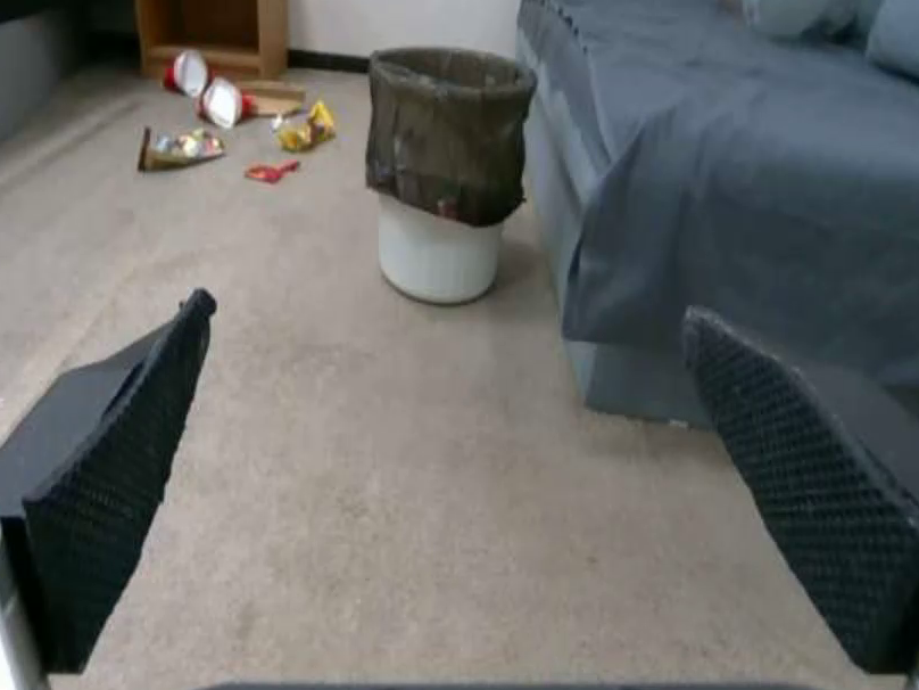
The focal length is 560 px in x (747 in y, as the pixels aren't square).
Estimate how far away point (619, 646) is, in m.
0.471
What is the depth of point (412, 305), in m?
0.866
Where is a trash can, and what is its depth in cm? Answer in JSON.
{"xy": [449, 108], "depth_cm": 73.9}
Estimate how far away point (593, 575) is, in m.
0.523
